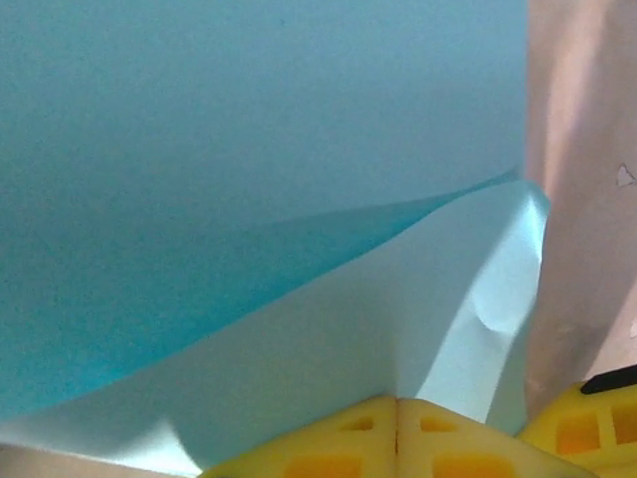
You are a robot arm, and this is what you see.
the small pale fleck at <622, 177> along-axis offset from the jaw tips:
6.0 cm
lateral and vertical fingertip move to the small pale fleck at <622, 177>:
5.9 cm right, 2.5 cm up
